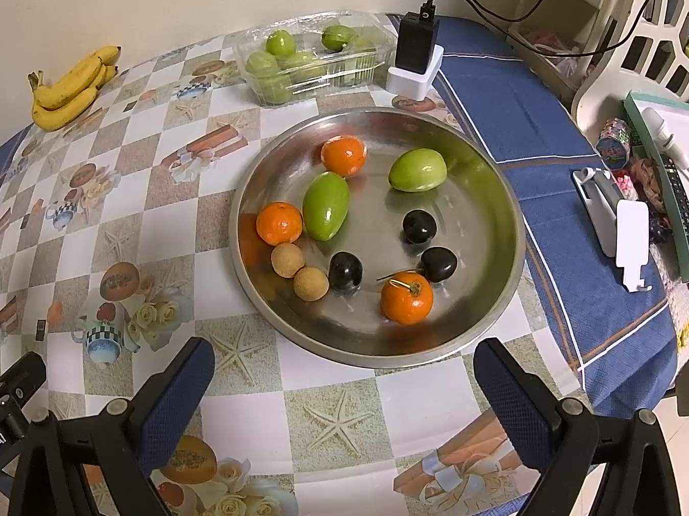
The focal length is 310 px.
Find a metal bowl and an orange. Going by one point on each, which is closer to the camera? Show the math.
Metal bowl: pixel (475, 207), depth: about 26.0 cm
Orange: pixel (279, 224), depth: about 23.1 cm
Compare the depths: 23.1 < 26.0
Closer to the camera: orange
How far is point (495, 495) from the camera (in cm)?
15.4
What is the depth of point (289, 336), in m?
0.190
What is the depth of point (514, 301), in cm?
22.6
